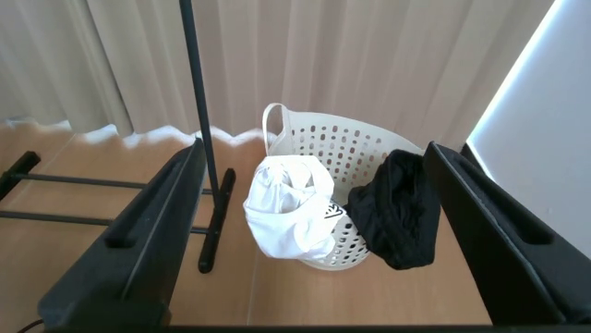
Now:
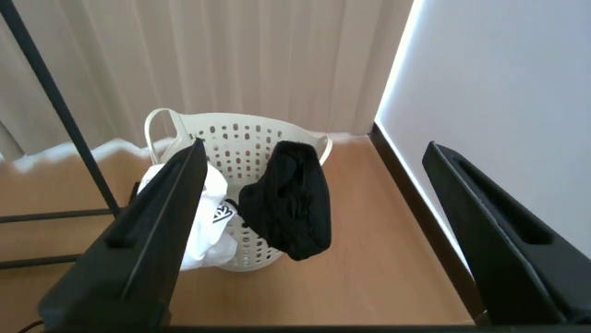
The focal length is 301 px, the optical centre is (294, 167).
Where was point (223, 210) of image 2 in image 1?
[333, 208]
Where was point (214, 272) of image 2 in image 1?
[296, 266]
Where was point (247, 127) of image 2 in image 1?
[346, 130]
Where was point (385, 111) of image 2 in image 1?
[481, 132]
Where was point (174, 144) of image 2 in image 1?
[279, 138]
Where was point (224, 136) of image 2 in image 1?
[322, 136]
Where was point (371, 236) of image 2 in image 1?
[455, 259]
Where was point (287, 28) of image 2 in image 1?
[396, 38]
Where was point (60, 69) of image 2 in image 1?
[183, 59]
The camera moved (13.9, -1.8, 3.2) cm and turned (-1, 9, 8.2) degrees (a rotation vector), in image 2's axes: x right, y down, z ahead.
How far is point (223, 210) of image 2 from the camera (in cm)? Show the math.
Same point in image 1: (333, 208)
Lens distortion: small
Without the rotation = (333, 208) rotated by (1, -9, -8.2) degrees = (291, 200)
Disparity in x = 291 - 223 = 68 px
Pixels from centre = 291 - 294 = -3 px
Depth = (focal length * move right - pixels from centre * move ahead) / disparity = (301 * 13.9 - (-3) * 3.2) / 68 = (4183.9 - (-9.6)) / 68 = 4193.5 / 68 = 61.7 cm
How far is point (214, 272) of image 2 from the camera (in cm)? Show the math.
Same point in image 1: (296, 266)
Lens distortion: small
Without the rotation = (296, 266) rotated by (1, -9, -8.2) degrees = (263, 263)
Disparity in x = 263 - 214 = 49 px
Pixels from centre = 263 - 294 = -31 px
Depth = (focal length * move right - pixels from centre * move ahead) / disparity = (301 * 13.9 - (-31) * 3.2) / 49 = (4183.9 - (-99.2)) / 49 = 4283.1 / 49 = 87.4 cm
